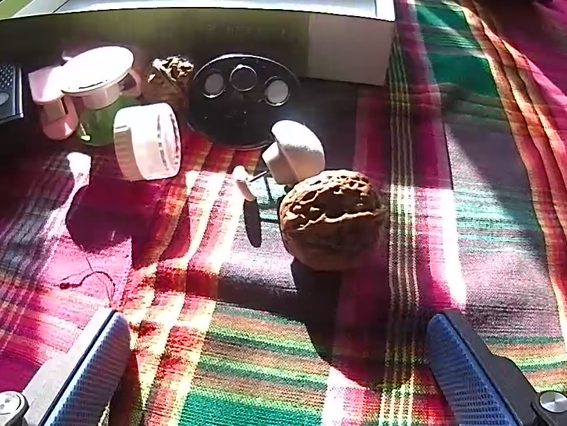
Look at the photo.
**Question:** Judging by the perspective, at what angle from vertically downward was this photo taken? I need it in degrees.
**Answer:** 39 degrees.

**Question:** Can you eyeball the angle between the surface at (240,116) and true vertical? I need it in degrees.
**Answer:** 55 degrees.

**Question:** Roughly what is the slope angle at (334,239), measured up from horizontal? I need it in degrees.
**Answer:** 62 degrees.

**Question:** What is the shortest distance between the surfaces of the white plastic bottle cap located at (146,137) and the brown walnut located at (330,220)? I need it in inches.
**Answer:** 2.0 in.

